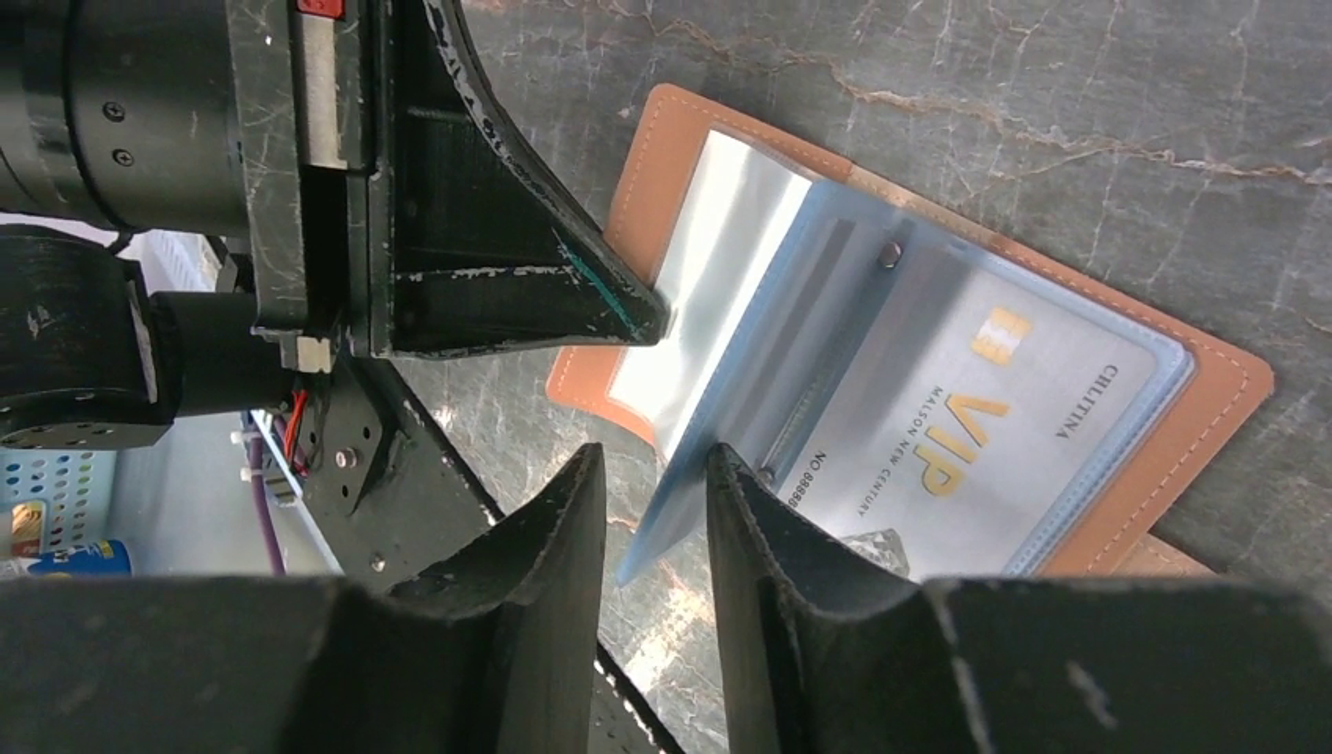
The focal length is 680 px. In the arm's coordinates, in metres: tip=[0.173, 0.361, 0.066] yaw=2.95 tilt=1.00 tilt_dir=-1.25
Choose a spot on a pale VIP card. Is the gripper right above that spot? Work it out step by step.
Pale VIP card: at (991, 385)
Where the gripper would land: (748, 434)
Gap right in the image ≈ 0.056 m
Gap up in the image ≈ 0.014 m
Image right, in the arm's axes = (cos(yaw), sin(yaw)) = (cos(2.95), sin(2.95)) = (-0.982, 0.190)
Image up, in the arm's axes = (-sin(yaw), cos(yaw)) = (-0.190, -0.982)
Move = gap right * image right + gap up * image up = 0.056 * (-0.982, 0.190) + 0.014 * (-0.190, -0.982) = (-0.058, -0.003) m
Goal = tip + move = (0.173, 0.361) + (-0.058, -0.003) = (0.115, 0.358) m
Length of the move = sqrt((-0.058)^2 + (-0.003)^2) = 0.058 m
Lined up (within 0.02 m)? 0.058 >= 0.02, so no
